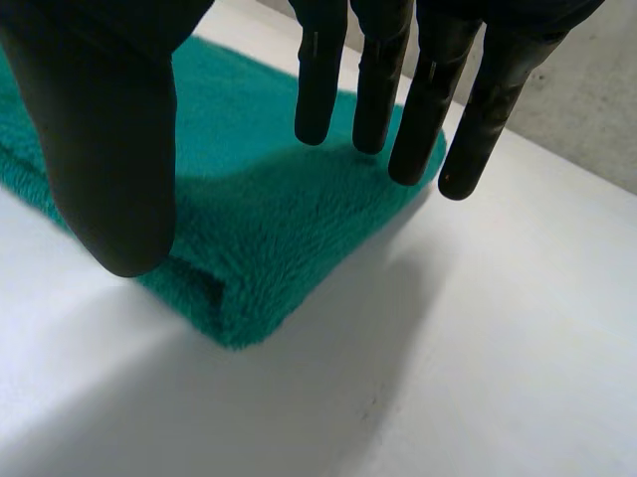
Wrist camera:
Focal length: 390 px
### Estimate depth: the spot at (537, 101). (in centimetres)
54.4

### Estimate depth: the spot at (545, 163). (in centimetres)
48.4

### Estimate depth: the spot at (533, 135). (in centimetres)
56.1

### Estimate depth: the spot at (561, 145). (in centimetres)
54.7

### Estimate depth: the spot at (568, 45). (in centimetres)
50.5

